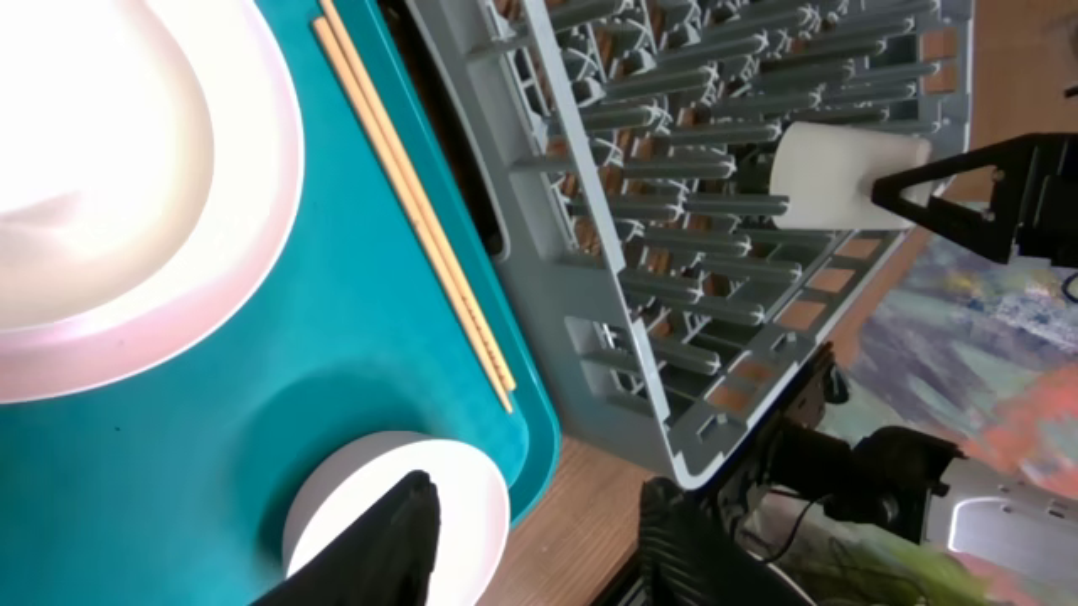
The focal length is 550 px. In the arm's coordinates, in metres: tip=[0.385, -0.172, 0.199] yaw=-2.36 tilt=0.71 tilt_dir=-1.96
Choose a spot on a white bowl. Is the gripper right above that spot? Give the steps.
White bowl: at (368, 465)
Spot straight below the gripper: (263, 306)
Gap right in the image ≈ 0.029 m
Gap up in the image ≈ -0.070 m
Image right, in the arm's axes = (cos(yaw), sin(yaw)) = (cos(-2.36), sin(-2.36)) = (-0.710, -0.704)
Image up, in the arm's axes = (-sin(yaw), cos(yaw)) = (0.704, -0.710)
Move = gap right × image right + gap up × image up = 0.029 × (-0.710, -0.704) + (-0.070) × (0.704, -0.710) = (-0.070, 0.029) m
New position = tip + move = (0.385, -0.172) + (-0.070, 0.029) = (0.315, -0.143) m
Length of the move = √((-0.070)² + 0.029²) = 0.076 m
Lined up (within 0.02 m)? 0.076 ≥ 0.02, so no
